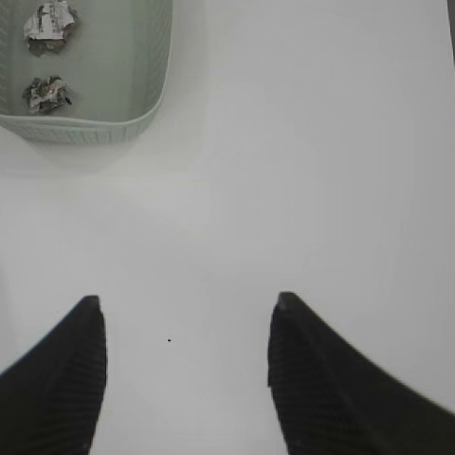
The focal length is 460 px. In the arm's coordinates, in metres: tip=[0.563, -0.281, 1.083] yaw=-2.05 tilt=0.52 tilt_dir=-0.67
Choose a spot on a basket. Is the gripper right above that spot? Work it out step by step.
Basket: at (114, 59)
Where the gripper would land: (143, 266)
Offset right in the picture ≈ -0.027 m
Offset up in the picture ≈ 0.197 m
Picture right, in the arm's axes = (cos(yaw), sin(yaw)) = (cos(-2.05), sin(-2.05)) = (-0.461, -0.887)
Picture up, in the arm's axes = (-sin(yaw), cos(yaw)) = (0.887, -0.461)
Move = offset right · picture right + offset up · picture up = -0.027 · (-0.461, -0.887) + 0.197 · (0.887, -0.461) = (0.187, -0.067) m
Goal = tip + move = (0.563, -0.281) + (0.187, -0.067) = (0.750, -0.348) m
Length of the move = √(0.187² + (-0.067)²) = 0.199 m
Lined up (within 0.02 m)? 0.199 ≥ 0.02, so no
